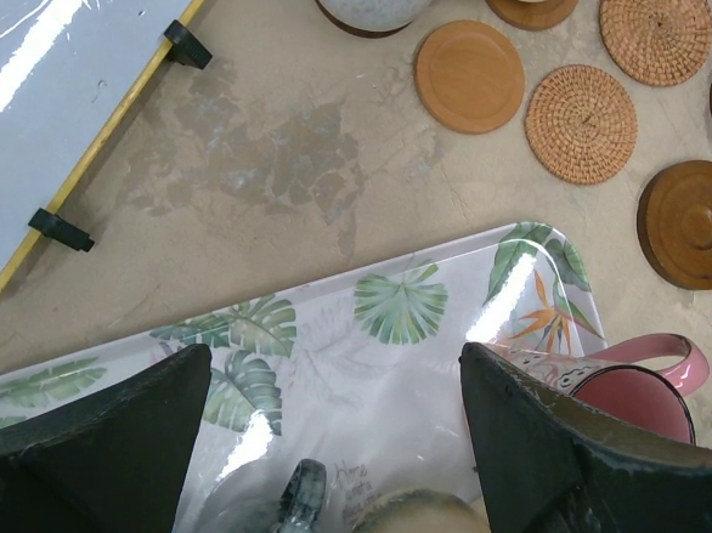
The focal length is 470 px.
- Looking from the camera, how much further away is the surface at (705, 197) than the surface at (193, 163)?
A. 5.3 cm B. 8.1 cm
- A.
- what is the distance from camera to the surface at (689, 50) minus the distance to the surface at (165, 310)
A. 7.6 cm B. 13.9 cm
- A.
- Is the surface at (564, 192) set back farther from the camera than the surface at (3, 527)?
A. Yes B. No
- A.
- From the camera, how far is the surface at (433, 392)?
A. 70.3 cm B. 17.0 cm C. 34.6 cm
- C.
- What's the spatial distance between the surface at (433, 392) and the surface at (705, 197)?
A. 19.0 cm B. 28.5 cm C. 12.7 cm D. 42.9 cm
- B.
